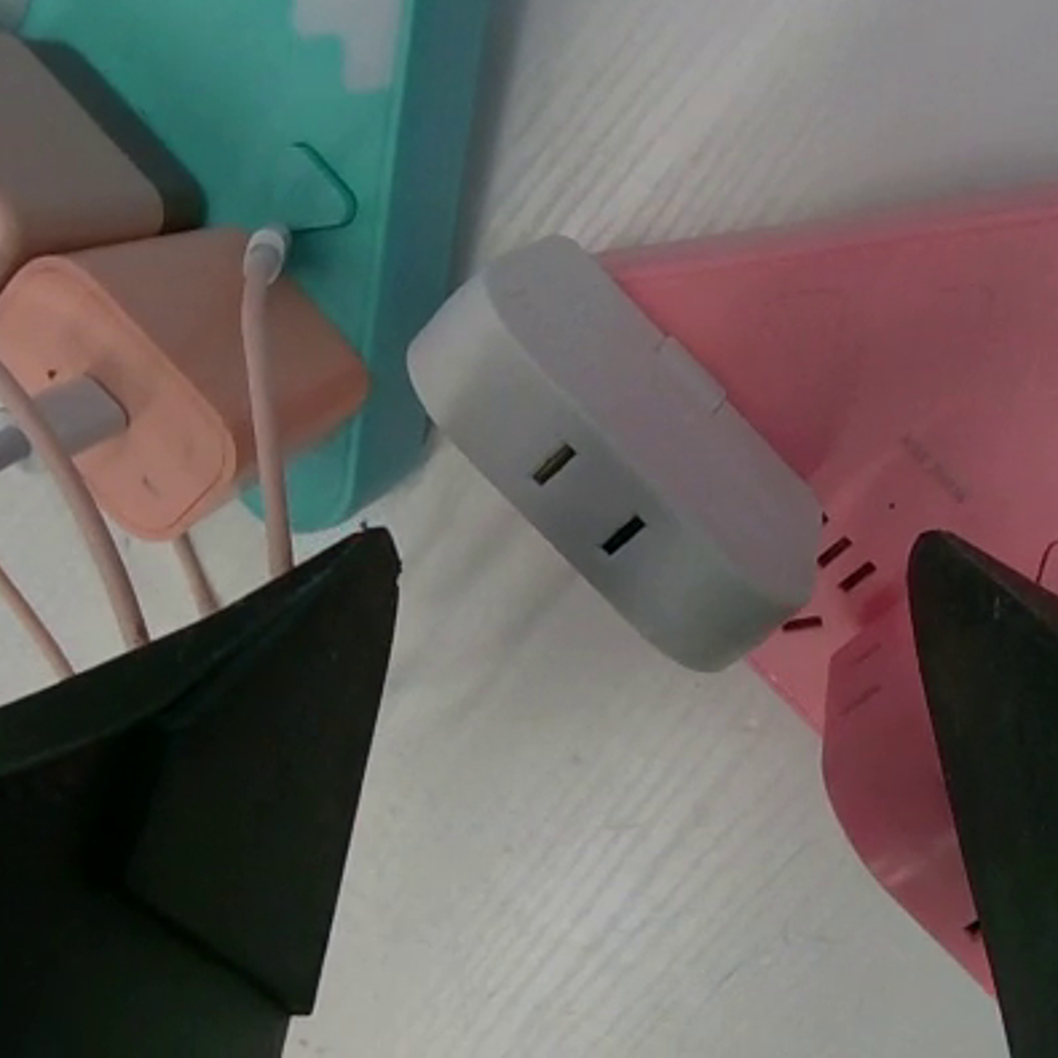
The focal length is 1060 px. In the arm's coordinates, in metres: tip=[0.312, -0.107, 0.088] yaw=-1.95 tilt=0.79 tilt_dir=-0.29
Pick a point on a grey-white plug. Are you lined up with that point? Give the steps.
Grey-white plug: pixel (614, 456)
Going straight down, the gripper lands at: (651, 558)
Error right in the picture ≈ -0.002 m
Error up in the picture ≈ 0.016 m
Picture right, in the arm's axes = (cos(yaw), sin(yaw)) = (cos(-1.95), sin(-1.95)) = (-0.370, -0.929)
Picture up, in the arm's axes = (-sin(yaw), cos(yaw)) = (0.929, -0.370)
Move = error right × picture right + error up × picture up = -0.002 × (-0.370, -0.929) + 0.016 × (0.929, -0.370) = (0.016, -0.004) m
New position = tip + move = (0.312, -0.107) + (0.016, -0.004) = (0.328, -0.111) m
Distance to move = √(0.016² + (-0.004)²) = 0.016 m
Lined up (within 0.02 m)? 0.016 < 0.02, so yes
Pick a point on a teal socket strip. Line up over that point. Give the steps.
Teal socket strip: pixel (360, 17)
Going straight down, the gripper lands at: (651, 558)
Error right in the picture ≈ -0.049 m
Error up in the picture ≈ 0.082 m
Picture right, in the arm's axes = (cos(yaw), sin(yaw)) = (cos(-1.95), sin(-1.95)) = (-0.370, -0.929)
Picture up, in the arm's axes = (-sin(yaw), cos(yaw)) = (0.929, -0.370)
Move = error right × picture right + error up × picture up = -0.049 × (-0.370, -0.929) + 0.082 × (0.929, -0.370) = (0.094, 0.015) m
New position = tip + move = (0.312, -0.107) + (0.094, 0.015) = (0.406, -0.092) m
Distance to move = √(0.094² + 0.015²) = 0.095 m
Lined up before moving (within 0.02 m)? 0.095 ≥ 0.02, so no
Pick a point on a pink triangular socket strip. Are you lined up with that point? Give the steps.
Pink triangular socket strip: pixel (1016, 362)
Going straight down, the gripper lands at: (651, 558)
Error right in the picture ≈ 0.057 m
Error up in the picture ≈ 0.026 m
Picture right, in the arm's axes = (cos(yaw), sin(yaw)) = (cos(-1.95), sin(-1.95)) = (-0.370, -0.929)
Picture up, in the arm's axes = (-sin(yaw), cos(yaw)) = (0.929, -0.370)
Move = error right × picture right + error up × picture up = 0.057 × (-0.370, -0.929) + 0.026 × (0.929, -0.370) = (0.003, -0.063) m
New position = tip + move = (0.312, -0.107) + (0.003, -0.063) = (0.315, -0.170) m
Distance to move = √(0.003² + (-0.063)²) = 0.063 m
Lined up (within 0.02 m)? 0.063 ≥ 0.02, so no
